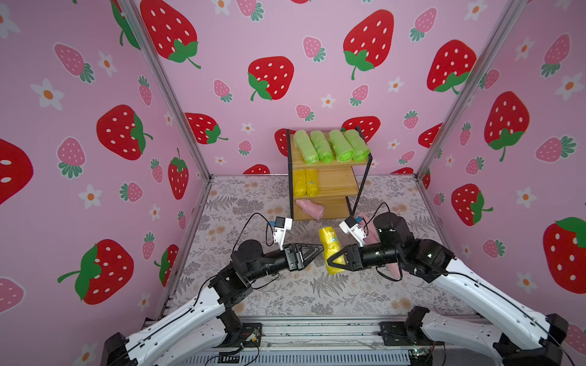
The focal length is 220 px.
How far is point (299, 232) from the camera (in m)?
1.012
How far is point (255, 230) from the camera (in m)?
1.013
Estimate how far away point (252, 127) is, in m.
1.051
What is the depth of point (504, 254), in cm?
74.5
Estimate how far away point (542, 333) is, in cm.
39.1
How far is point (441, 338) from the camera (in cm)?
59.5
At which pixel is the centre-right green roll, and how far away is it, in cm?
(360, 150), 77.5 cm
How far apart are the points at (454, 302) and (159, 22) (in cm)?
142.3
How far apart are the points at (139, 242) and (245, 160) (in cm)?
59.9
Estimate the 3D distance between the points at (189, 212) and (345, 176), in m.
0.778
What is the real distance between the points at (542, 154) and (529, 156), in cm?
2.7
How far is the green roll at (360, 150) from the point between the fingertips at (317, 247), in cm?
37.3
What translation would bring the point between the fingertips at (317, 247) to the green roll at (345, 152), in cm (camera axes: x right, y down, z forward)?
10.6, -29.9, 15.0
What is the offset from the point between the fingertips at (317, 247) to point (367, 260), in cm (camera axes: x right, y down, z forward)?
12.2, 1.7, -6.3
